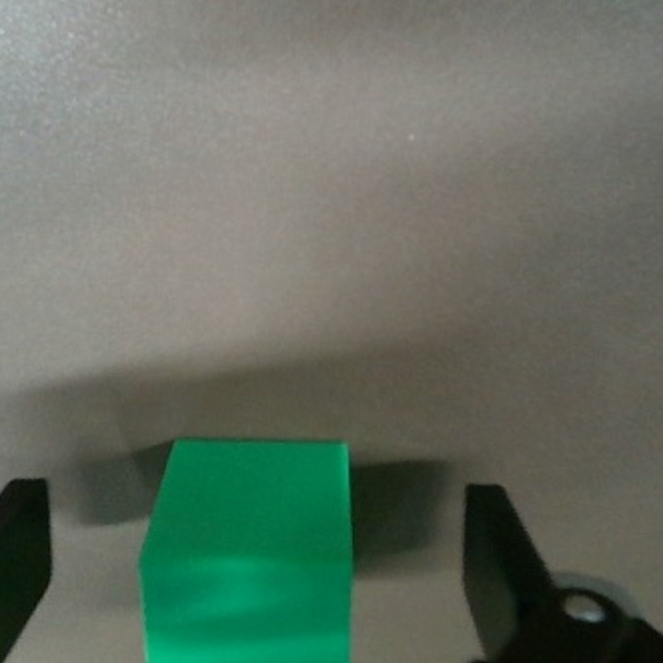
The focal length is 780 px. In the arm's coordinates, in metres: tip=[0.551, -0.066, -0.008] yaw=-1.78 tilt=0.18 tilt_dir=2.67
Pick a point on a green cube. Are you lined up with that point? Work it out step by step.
Green cube: pixel (251, 585)
Where the gripper would land: (257, 538)
Offset right in the picture ≈ 0.003 m
Offset up in the picture ≈ 0.018 m, after correcting for the viewing angle (in raw pixels, the point is below the landing spot)
Picture right, in the arm's axes = (cos(yaw), sin(yaw)) = (cos(-1.78), sin(-1.78)) = (-0.208, -0.978)
Picture up, in the arm's axes = (-sin(yaw), cos(yaw)) = (0.978, -0.208)
Move = offset right × picture right + offset up × picture up = 0.003 × (-0.208, -0.978) + 0.018 × (0.978, -0.208) = (0.017, -0.007) m
Goal = tip + move = (0.551, -0.066) + (0.017, -0.007) = (0.568, -0.073) m
Length of the move = √(0.017² + (-0.007)²) = 0.018 m
Lined up (within 0.02 m)? 0.018 < 0.02, so yes
